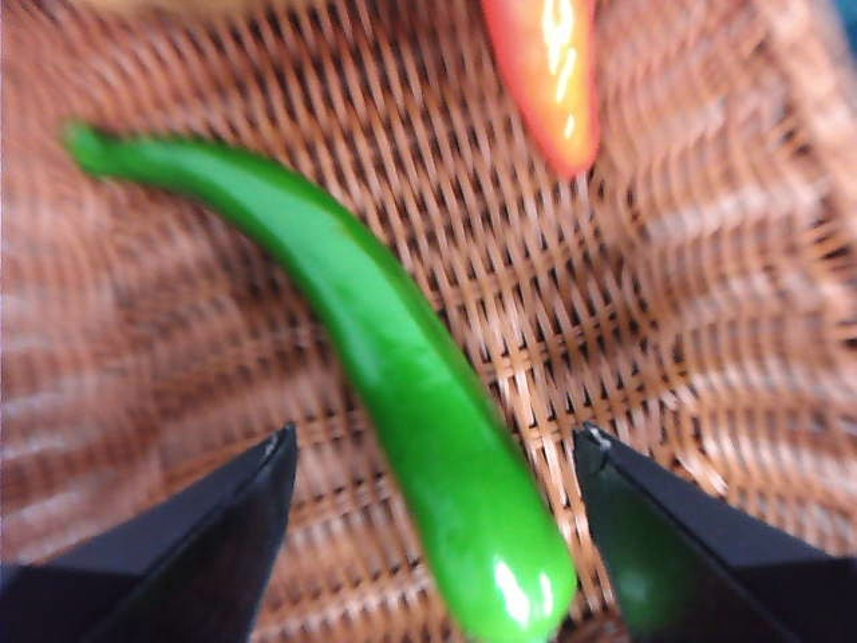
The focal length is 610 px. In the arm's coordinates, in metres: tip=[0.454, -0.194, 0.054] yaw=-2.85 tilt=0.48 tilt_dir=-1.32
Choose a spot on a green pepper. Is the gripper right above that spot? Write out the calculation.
Green pepper: at (496, 548)
Going straight down, the gripper lands at: (438, 445)
Error right in the picture ≈ 0.011 m
Error up in the picture ≈ -0.022 m
Picture right, in the arm's axes = (cos(yaw), sin(yaw)) = (cos(-2.85), sin(-2.85)) = (-0.958, -0.287)
Picture up, in the arm's axes = (-sin(yaw), cos(yaw)) = (0.287, -0.958)
Move = error right · picture right + error up · picture up = 0.011 · (-0.958, -0.287) + (-0.022) · (0.287, -0.958) = (-0.017, 0.018) m
New position = tip + move = (0.454, -0.194) + (-0.017, 0.018) = (0.437, -0.176) m
Length of the move = √((-0.017)² + 0.018²) = 0.025 m
Lined up (within 0.02 m)? 0.025 ≥ 0.02, so no
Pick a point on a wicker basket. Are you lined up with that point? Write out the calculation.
Wicker basket: at (664, 298)
Going straight down, the gripper lands at: (438, 445)
Error right in the picture ≈ 0.060 m
Error up in the picture ≈ 0.036 m
Picture right, in the arm's axes = (cos(yaw), sin(yaw)) = (cos(-2.85), sin(-2.85)) = (-0.958, -0.287)
Picture up, in the arm's axes = (-sin(yaw), cos(yaw)) = (0.287, -0.958)
Move = error right · picture right + error up · picture up = 0.060 · (-0.958, -0.287) + 0.036 · (0.287, -0.958) = (-0.047, -0.052) m
New position = tip + move = (0.454, -0.194) + (-0.047, -0.052) = (0.407, -0.246) m
Length of the move = √((-0.047)² + (-0.052)²) = 0.070 m
Lined up (within 0.02 m)? 0.070 ≥ 0.02, so no
